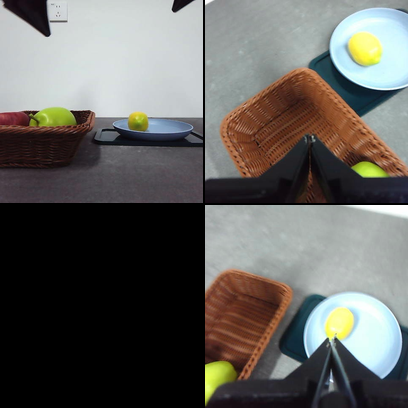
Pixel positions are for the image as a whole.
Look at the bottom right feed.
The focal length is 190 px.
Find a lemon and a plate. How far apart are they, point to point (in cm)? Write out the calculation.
Lemon: pixel (339, 322), depth ≈ 37.8 cm
Plate: pixel (379, 336), depth ≈ 40.7 cm
Gap in the image plane ≈ 9.2 cm
Depth gap = 40.7 - 37.8 = 2.9 cm
Straight-line distance = sqrt(gap in the image plane^2 + depth gap^2) = sqrt(9.2^2 + 2.9^2) = 9.6 cm
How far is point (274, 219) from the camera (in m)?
0.643
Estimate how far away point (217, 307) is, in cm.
45.0
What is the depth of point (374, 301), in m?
0.425
